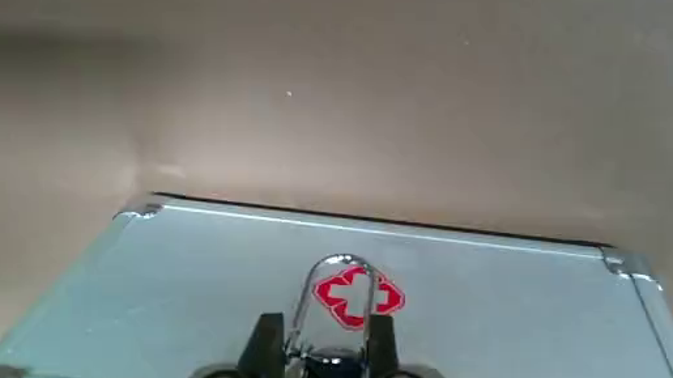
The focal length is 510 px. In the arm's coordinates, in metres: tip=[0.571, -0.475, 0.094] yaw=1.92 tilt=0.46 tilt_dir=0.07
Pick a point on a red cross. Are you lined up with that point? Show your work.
Red cross: at (390, 297)
Spot straight below the gripper: (328, 341)
Gap right in the picture ≈ 0.016 m
Gap up in the picture ≈ -0.017 m (measured in the arm's xy plane; from this camera angle, the point appears above the landing spot)
Picture right, in the arm's axes = (cos(yaw), sin(yaw)) = (cos(1.92), sin(1.92)) = (-0.342, 0.940)
Picture up, in the arm's axes = (-sin(yaw), cos(yaw)) = (-0.940, -0.342)
Move = gap right * picture right + gap up * picture up = 0.016 * (-0.342, 0.940) + (-0.017) * (-0.940, -0.342) = (0.011, 0.021) m
Target = tip + move = (0.571, -0.475) + (0.011, 0.021) = (0.582, -0.454) m
Distance to move = sqrt(0.011^2 + 0.021^2) = 0.024 m
Lined up (within 0.02 m)? 0.024 >= 0.02, so no
